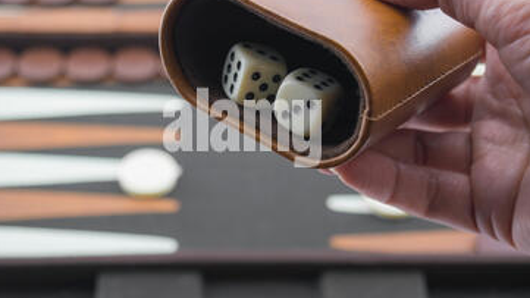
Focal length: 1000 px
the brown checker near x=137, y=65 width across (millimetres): 24
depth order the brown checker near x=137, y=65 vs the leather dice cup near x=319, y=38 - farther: brown checker
